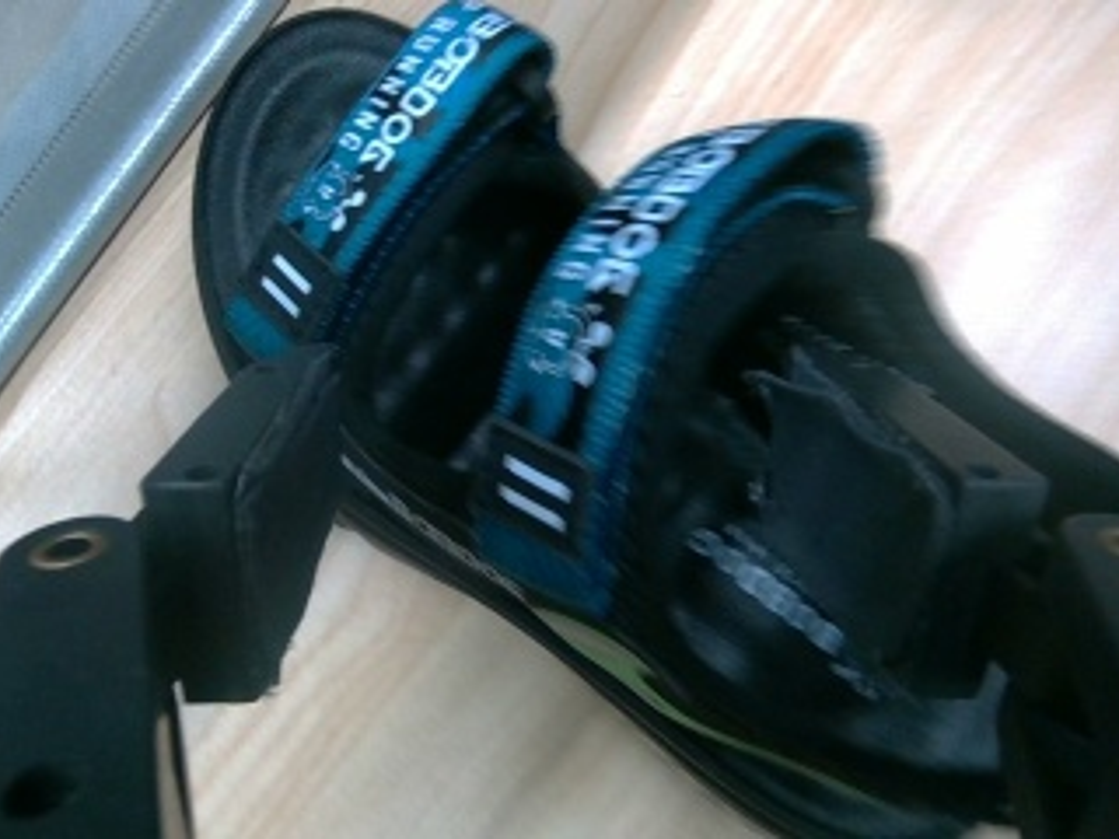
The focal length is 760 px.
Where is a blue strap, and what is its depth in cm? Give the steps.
Location: (701, 194)
Opposite edges: (497, 562), (783, 122)
Apparent size = √((783 − 497)² + (562 − 122)²) = 525 px
Physical size ≈ 7.4 cm
Depth = focal length × physical size ÷ apparent size = 760 × 7.4 ÷ 525 = 10.7 cm
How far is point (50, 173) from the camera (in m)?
0.179
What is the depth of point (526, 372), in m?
0.102
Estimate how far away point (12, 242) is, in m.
0.177
